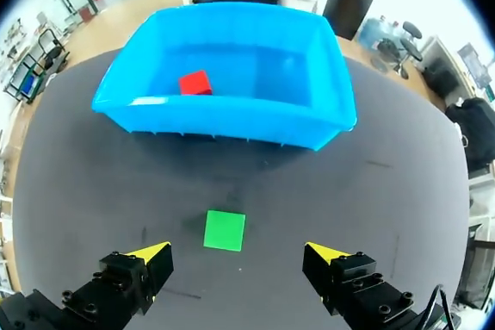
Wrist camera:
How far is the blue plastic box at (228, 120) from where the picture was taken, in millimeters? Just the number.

140

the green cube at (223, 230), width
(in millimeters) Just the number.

30

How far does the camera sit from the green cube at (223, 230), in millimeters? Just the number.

139

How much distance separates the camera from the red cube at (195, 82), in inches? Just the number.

6.2

